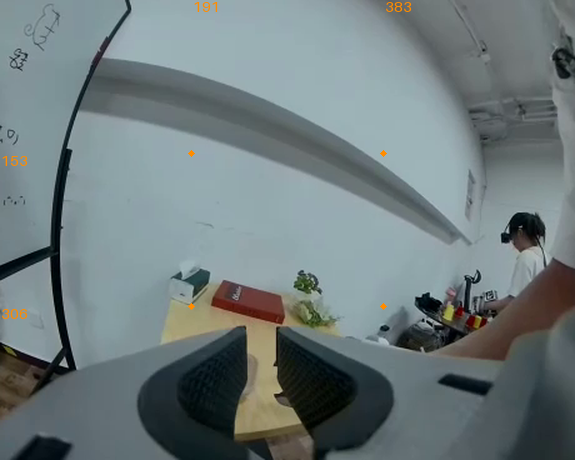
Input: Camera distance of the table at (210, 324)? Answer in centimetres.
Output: 46.5
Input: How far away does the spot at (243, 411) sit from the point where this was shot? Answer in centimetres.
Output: 24.3
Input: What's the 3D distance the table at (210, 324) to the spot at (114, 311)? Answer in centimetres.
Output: 52.5
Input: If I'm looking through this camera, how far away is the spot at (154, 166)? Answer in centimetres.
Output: 57.7
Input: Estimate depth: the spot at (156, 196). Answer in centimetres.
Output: 59.8
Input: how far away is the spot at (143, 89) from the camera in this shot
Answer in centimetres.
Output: 49.8
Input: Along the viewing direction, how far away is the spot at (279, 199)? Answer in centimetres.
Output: 83.1
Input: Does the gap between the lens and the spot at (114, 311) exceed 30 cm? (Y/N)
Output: Y.
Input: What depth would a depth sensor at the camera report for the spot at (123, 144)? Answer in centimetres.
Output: 50.7
